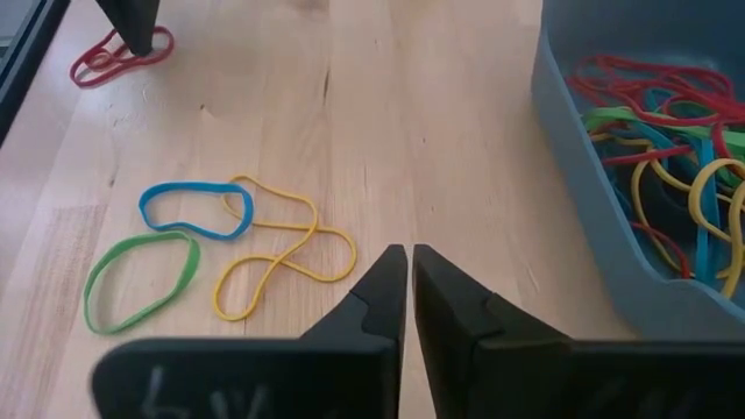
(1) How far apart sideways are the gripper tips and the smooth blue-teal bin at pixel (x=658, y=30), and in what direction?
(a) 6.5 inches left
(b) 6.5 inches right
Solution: (b)
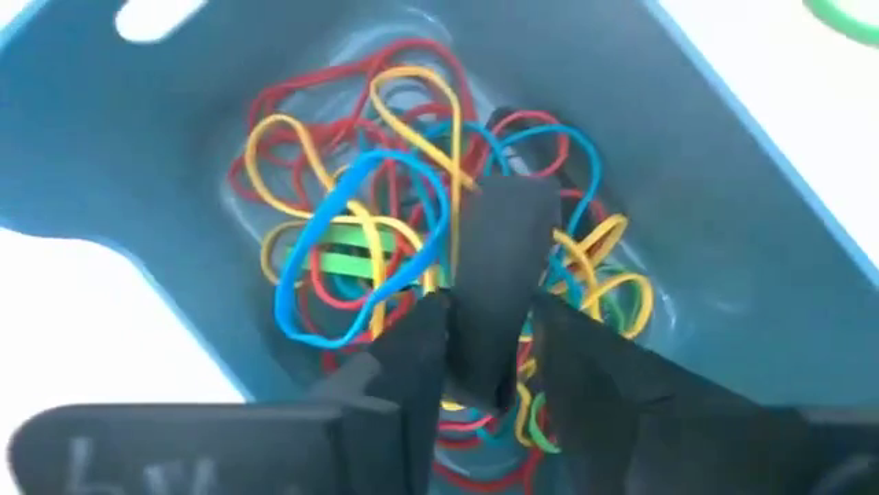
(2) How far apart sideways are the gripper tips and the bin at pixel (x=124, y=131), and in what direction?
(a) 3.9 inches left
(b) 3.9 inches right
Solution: (a)
